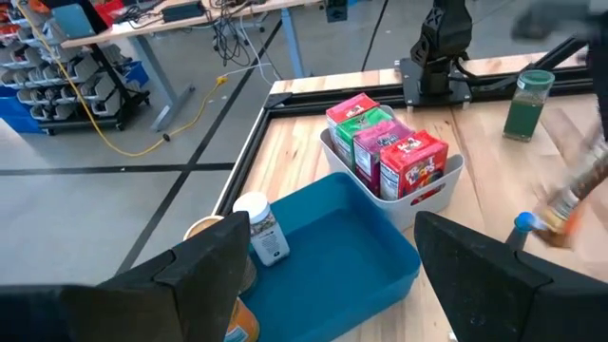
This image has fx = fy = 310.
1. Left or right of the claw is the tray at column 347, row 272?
right
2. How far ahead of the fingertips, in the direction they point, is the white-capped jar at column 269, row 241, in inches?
approx. 10 in
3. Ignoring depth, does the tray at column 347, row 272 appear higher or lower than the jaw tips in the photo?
lower
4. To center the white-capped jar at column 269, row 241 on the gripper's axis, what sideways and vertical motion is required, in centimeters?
left: 6 cm and down: 17 cm
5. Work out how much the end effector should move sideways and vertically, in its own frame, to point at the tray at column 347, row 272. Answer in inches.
right: 2 in and down: 8 in
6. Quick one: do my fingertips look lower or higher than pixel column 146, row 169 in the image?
lower
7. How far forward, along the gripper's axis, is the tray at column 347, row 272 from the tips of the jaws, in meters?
approx. 0.25 m
